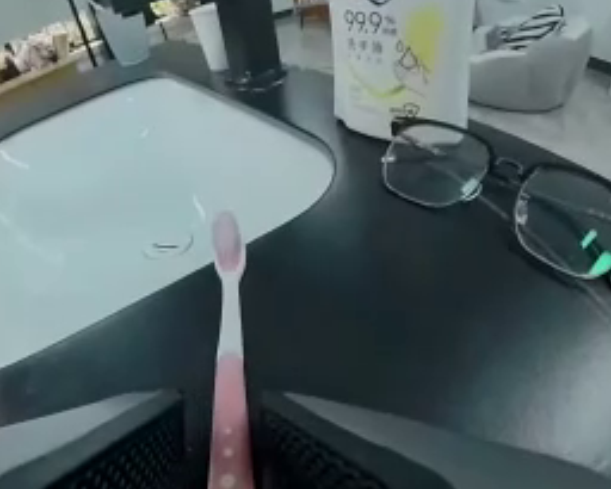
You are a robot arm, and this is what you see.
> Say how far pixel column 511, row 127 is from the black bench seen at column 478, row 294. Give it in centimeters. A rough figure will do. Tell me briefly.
approx 202cm
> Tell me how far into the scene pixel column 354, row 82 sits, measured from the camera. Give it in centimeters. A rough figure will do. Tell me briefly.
23cm or so.
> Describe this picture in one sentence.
A pink and white toothbrush is held up over a black countertop with a white sink on the left, and a pair of eyeglasses and a white and yellow pouch on the right.
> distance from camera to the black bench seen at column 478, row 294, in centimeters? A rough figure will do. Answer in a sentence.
It's 16cm away.
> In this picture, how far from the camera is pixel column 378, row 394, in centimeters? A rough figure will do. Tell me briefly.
Estimated at 13cm.
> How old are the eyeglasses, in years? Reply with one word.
Unknown
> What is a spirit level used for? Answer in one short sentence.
It is used to check whether a surface is perfectly horizontal or vertical.
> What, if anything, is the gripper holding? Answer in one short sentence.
It is holding a pink and white toothbrush.
